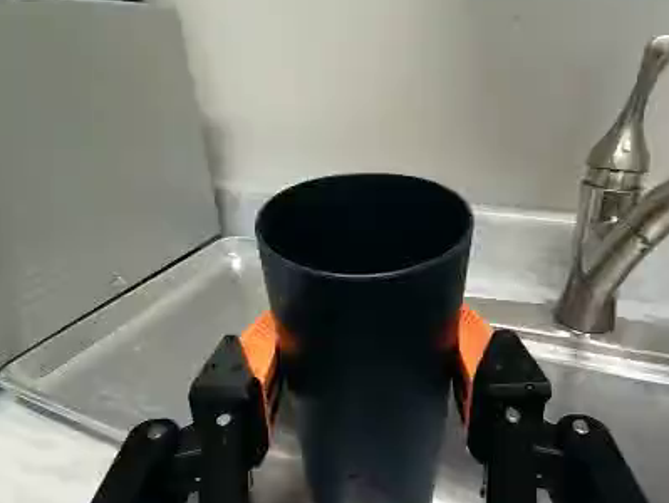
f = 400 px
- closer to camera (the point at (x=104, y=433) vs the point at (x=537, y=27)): The point at (x=104, y=433)
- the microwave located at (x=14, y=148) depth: 350 mm
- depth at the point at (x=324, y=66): 499 mm
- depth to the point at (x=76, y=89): 387 mm
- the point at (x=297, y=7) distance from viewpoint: 483 mm
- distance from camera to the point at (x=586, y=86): 394 mm
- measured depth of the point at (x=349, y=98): 502 mm
